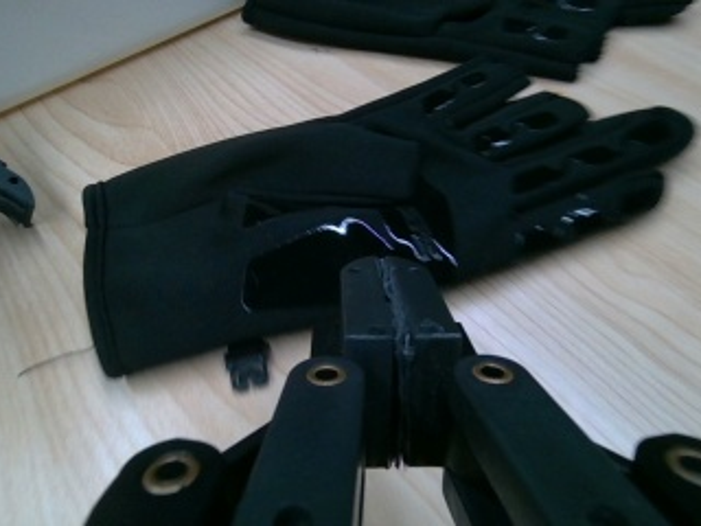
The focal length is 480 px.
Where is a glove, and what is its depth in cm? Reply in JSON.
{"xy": [450, 178], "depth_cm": 16.9}
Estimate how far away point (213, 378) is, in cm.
14.9
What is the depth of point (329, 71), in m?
0.240
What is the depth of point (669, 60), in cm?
21.9
